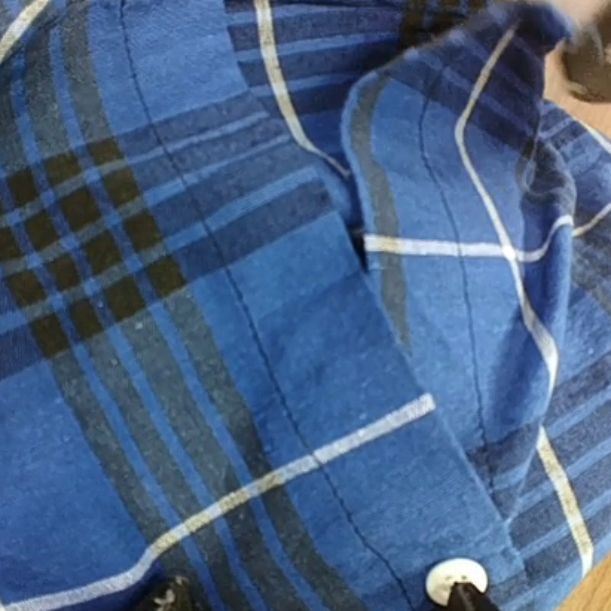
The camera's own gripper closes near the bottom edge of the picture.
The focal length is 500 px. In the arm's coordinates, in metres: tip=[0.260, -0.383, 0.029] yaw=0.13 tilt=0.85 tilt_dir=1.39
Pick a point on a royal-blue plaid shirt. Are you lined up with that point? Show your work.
Royal-blue plaid shirt: at (198, 320)
Spot straight below the gripper: (318, 608)
Error right in the image ≈ -0.028 m
Error up in the image ≈ 0.057 m
Image right, in the arm's axes = (cos(yaw), sin(yaw)) = (cos(0.13), sin(0.13)) = (0.992, 0.130)
Image up, in the arm's axes = (-sin(yaw), cos(yaw)) = (-0.130, 0.992)
Move = error right × image right + error up × image up = -0.028 × (0.992, 0.130) + 0.057 × (-0.130, 0.992) = (-0.035, 0.053) m
Target = tip + move = (0.260, -0.383) + (-0.035, 0.053) = (0.225, -0.330) m
Length of the move = √((-0.035)² + 0.053²) = 0.064 m
Lined up (within 0.02 m)? 0.064 ≥ 0.02, so no
